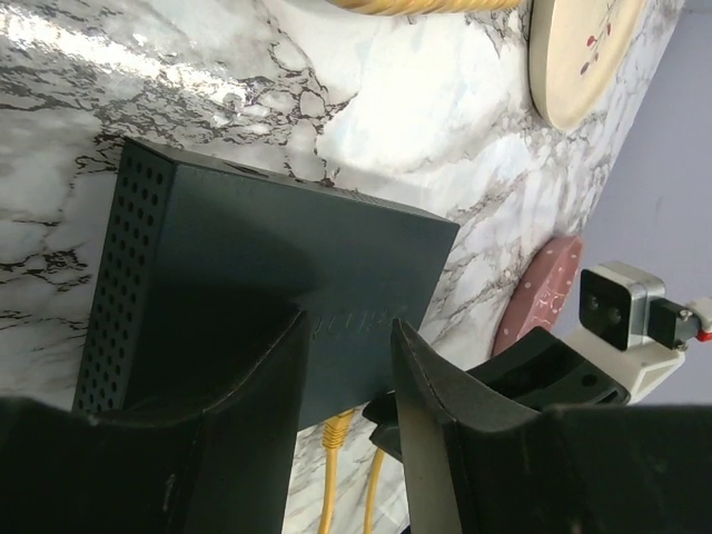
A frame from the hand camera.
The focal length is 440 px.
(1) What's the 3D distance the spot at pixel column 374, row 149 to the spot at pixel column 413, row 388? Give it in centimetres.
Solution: Approx. 12 cm
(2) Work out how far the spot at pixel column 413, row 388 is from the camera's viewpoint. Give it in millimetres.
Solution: Approx. 95 mm
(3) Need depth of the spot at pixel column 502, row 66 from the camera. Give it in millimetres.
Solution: Approx. 243 mm
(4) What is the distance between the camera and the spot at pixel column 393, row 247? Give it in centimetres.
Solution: Approx. 18 cm
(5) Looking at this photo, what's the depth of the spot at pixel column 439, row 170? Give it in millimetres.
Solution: Approx. 236 mm
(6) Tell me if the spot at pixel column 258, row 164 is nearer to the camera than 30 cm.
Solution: Yes
